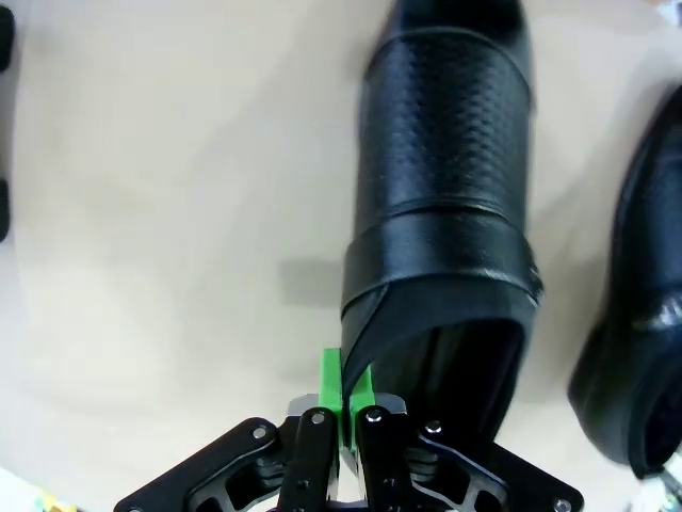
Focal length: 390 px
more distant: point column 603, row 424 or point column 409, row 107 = Point column 603, row 424.
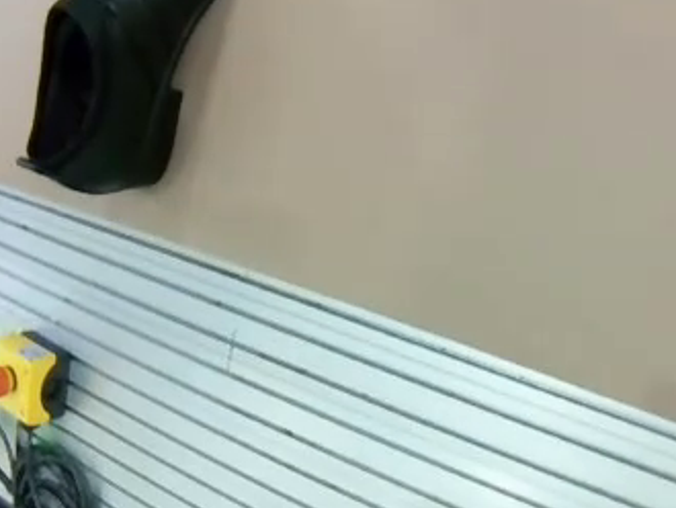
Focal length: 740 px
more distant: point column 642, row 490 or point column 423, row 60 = Point column 642, row 490.
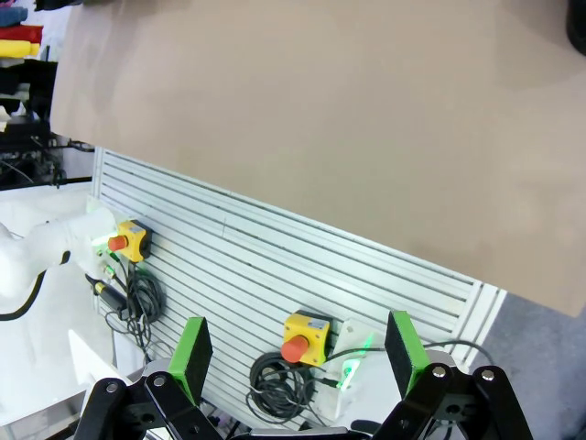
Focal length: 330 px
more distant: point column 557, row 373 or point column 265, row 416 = Point column 557, row 373.
